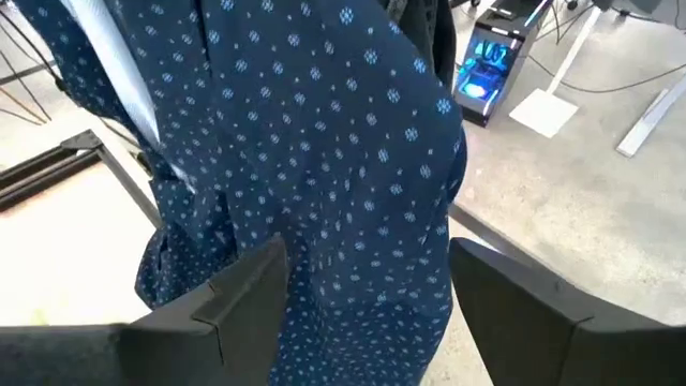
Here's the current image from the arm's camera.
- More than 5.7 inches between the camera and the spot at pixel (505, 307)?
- No.
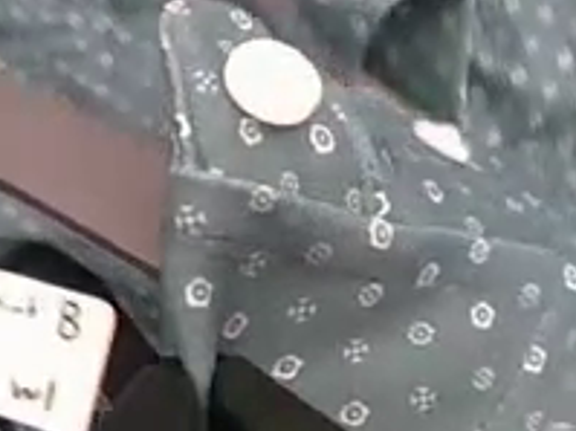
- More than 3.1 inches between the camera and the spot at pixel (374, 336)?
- Yes.
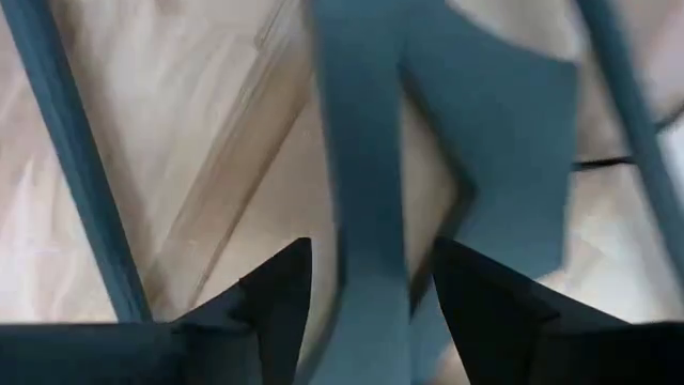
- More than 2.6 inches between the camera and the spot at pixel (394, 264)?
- Yes.
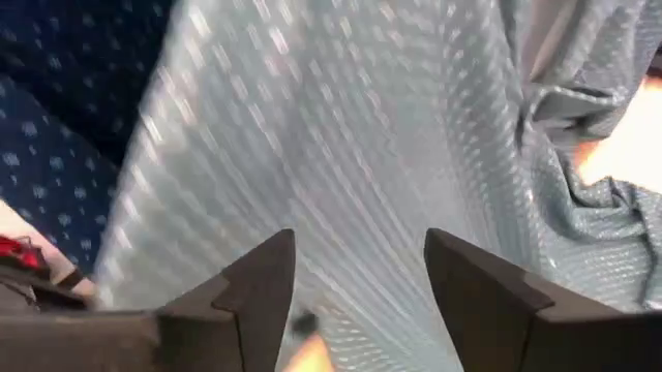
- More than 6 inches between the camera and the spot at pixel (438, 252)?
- No.
